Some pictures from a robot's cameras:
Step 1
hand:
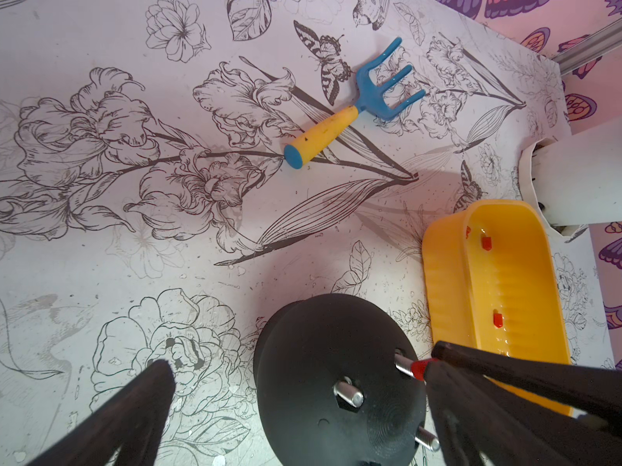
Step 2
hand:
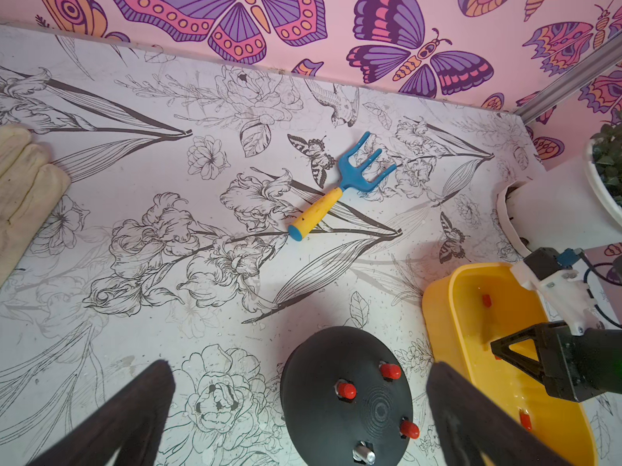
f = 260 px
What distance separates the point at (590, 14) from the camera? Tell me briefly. Estimated at 49.8 cm.
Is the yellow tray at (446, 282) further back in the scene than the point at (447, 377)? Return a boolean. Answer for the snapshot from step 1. true
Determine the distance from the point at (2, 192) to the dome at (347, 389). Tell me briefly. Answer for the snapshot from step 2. It comes to 37.0 cm.
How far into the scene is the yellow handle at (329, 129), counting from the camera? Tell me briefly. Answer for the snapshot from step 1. Approximately 26.9 cm.
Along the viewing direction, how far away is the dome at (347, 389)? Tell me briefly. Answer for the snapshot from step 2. Looks like 19.8 cm.
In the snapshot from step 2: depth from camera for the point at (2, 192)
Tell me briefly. Depth: 24.8 cm.
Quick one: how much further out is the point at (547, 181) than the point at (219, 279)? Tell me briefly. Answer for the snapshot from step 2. by 15.9 cm
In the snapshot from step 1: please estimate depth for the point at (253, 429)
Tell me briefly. Roughly 22.3 cm from the viewpoint.
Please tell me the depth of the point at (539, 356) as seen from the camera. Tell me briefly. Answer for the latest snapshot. The camera is 31.4 cm from the point at (539, 356).
